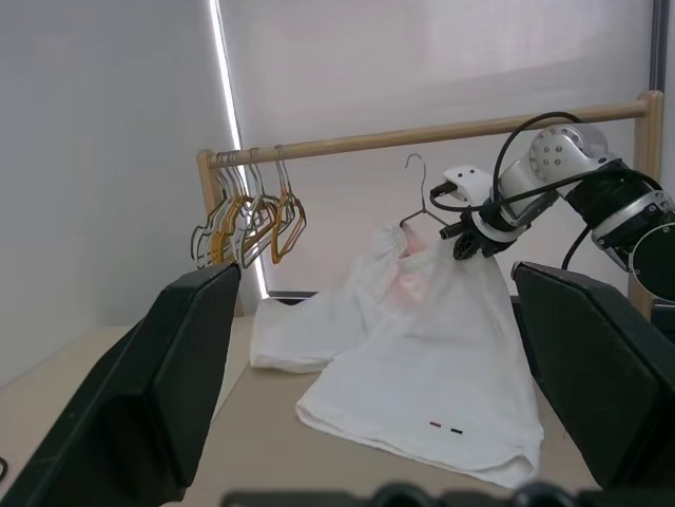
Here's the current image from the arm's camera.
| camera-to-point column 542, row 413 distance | 426 mm |
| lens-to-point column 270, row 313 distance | 690 mm |
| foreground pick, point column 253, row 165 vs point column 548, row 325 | point column 548, row 325 |
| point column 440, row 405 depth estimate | 463 mm |
